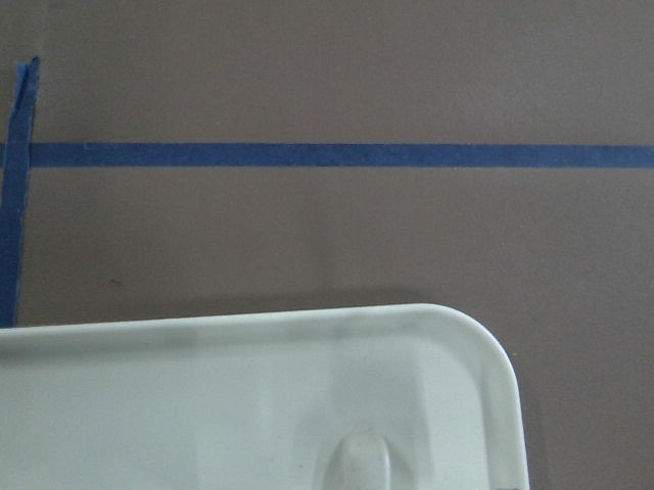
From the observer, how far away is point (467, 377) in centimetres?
17.9

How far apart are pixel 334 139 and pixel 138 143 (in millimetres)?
78

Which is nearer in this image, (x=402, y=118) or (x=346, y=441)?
(x=346, y=441)

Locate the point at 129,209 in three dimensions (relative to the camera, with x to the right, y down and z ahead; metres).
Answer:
(-0.077, -0.015, 0.184)

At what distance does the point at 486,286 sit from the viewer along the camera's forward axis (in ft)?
0.619

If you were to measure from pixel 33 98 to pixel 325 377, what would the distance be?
0.524ft

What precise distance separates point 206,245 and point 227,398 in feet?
0.190

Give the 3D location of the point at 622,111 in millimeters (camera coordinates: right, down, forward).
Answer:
(127, -59, 204)

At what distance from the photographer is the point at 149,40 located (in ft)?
0.644

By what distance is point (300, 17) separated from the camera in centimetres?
20.2

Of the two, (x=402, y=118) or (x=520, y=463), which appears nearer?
(x=520, y=463)

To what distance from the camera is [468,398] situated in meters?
0.179

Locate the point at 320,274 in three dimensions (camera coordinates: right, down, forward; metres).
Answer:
(-0.003, 0.010, 0.185)

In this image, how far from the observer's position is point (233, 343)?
17.7 cm

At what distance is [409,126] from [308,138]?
4.2 cm

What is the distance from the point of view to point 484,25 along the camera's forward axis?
20.7 centimetres

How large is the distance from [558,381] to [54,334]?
0.187m

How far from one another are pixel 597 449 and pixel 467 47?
0.561 feet

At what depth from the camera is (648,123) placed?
20.4cm

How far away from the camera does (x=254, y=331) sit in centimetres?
17.6
